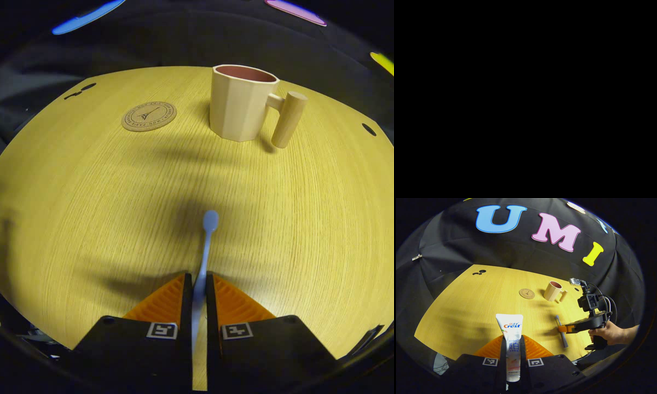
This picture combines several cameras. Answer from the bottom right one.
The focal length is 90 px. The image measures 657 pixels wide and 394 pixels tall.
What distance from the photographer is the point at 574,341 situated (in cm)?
29.5

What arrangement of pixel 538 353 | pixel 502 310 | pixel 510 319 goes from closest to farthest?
pixel 538 353
pixel 510 319
pixel 502 310

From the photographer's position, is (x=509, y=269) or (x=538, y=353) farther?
(x=509, y=269)

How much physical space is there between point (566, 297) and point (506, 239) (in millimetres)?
625

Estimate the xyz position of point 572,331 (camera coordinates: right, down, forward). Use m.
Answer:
(0.148, 0.124, 0.227)

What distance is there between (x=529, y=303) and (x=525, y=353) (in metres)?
0.348

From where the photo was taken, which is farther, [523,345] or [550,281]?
[550,281]

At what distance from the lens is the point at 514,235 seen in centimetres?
44.8

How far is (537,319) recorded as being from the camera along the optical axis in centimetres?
35.7

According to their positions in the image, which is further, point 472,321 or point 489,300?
point 489,300

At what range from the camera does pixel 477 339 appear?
0.208m

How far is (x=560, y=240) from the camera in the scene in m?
0.488

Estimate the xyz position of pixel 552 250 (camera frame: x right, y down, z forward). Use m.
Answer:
(0.213, -0.393, 0.567)

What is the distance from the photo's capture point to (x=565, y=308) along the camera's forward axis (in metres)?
0.479

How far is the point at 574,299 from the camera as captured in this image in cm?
60.7

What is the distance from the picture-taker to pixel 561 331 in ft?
1.001

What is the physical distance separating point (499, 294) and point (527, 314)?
17.8 centimetres

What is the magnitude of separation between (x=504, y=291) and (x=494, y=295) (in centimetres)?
6.5

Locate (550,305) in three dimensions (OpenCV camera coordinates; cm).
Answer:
(13.2, 6.1, 45.8)

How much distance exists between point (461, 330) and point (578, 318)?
1.867ft

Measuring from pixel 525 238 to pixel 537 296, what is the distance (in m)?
0.457

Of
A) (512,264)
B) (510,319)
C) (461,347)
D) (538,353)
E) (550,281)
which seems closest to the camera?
(538,353)

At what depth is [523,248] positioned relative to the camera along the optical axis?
21.78 inches
